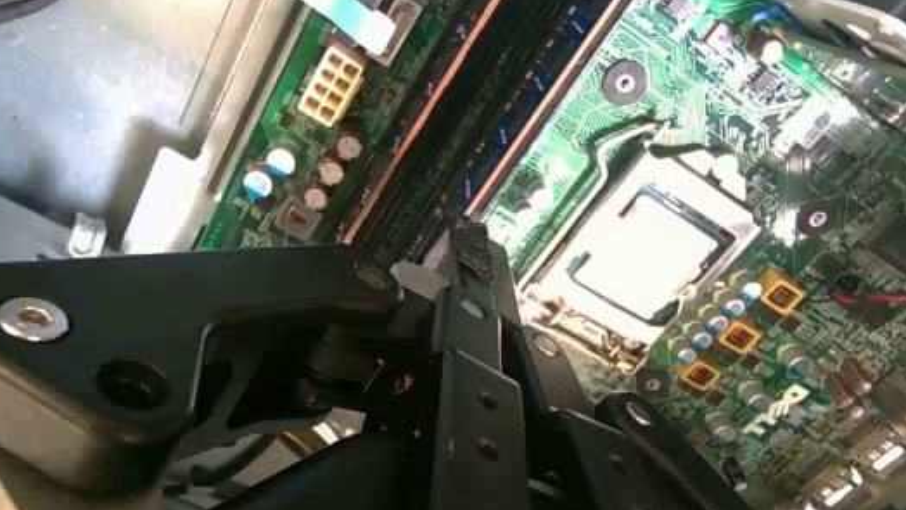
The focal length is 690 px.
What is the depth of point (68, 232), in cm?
21.4
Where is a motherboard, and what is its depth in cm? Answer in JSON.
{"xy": [678, 87], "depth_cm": 18.5}
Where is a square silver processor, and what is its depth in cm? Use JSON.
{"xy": [668, 230], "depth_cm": 20.1}
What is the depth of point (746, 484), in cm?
26.1
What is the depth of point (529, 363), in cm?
11.9
